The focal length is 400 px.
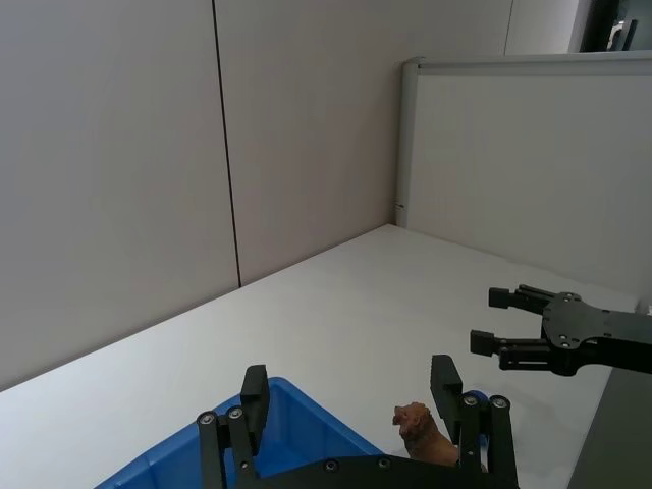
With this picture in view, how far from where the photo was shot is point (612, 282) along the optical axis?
68.2cm

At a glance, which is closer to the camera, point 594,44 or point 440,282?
point 440,282

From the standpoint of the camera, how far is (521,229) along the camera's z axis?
76.1cm

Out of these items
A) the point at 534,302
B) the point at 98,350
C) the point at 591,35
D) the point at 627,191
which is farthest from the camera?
the point at 591,35

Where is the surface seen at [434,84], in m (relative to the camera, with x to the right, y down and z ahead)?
(0.214, -0.311, 0.801)

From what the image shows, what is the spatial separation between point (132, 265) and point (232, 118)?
0.246 metres

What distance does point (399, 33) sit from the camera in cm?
81.0

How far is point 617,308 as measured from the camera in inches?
24.84

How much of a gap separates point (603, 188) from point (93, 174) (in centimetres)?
75.2

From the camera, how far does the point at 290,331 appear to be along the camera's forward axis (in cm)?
55.7

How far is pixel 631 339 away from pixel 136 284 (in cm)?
53.8

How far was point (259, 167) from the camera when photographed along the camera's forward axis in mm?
639

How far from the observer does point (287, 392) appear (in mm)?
355

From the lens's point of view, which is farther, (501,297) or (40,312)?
(40,312)

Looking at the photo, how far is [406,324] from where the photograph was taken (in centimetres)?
57.8

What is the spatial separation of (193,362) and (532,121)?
26.31 inches

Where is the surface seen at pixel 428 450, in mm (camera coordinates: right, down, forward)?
(83, 175, 329)

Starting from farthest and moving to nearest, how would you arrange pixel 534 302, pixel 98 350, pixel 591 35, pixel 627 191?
pixel 591 35
pixel 627 191
pixel 98 350
pixel 534 302

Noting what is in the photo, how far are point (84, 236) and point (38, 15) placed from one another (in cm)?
23.0

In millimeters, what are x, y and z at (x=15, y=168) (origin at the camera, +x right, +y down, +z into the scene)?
(-316, -72, 404)

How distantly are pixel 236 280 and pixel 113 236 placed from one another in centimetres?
21.9

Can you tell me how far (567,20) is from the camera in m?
1.626

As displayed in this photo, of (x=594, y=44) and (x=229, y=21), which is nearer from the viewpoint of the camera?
(x=229, y=21)
